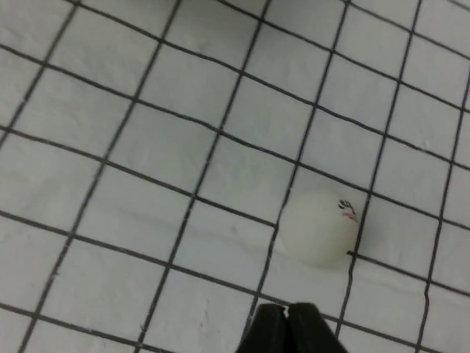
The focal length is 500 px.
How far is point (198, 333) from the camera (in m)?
0.25
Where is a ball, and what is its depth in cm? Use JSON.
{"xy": [316, 229], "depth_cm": 25.2}
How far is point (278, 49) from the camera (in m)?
0.30
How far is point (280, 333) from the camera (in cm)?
9.8
